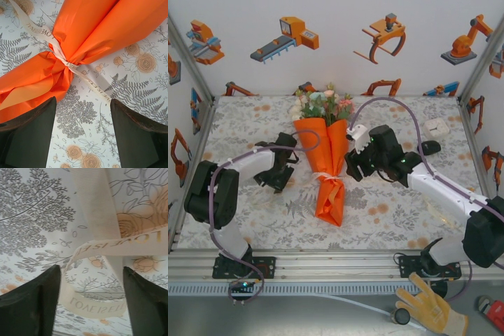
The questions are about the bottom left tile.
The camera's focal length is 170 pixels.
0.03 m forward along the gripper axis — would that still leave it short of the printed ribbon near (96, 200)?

no

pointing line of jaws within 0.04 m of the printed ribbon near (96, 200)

no

